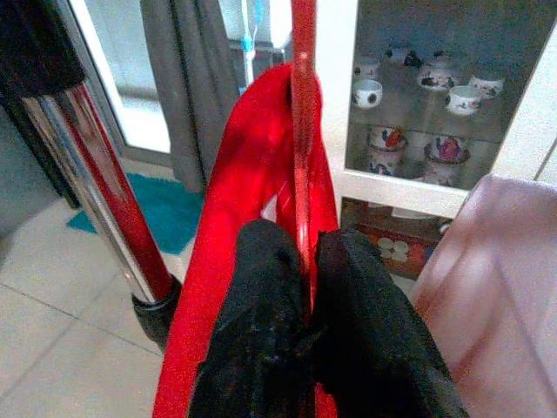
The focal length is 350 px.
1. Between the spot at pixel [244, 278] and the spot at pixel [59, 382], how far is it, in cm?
approximately 107.4 cm
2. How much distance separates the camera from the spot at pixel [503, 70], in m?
approximately 0.515 m
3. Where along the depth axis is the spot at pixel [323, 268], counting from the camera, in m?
approximately 0.080 m
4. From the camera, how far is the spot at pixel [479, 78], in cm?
approximately 56.2 cm
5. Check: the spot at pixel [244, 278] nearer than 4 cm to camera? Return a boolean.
false
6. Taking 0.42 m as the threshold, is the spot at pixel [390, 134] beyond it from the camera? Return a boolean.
true
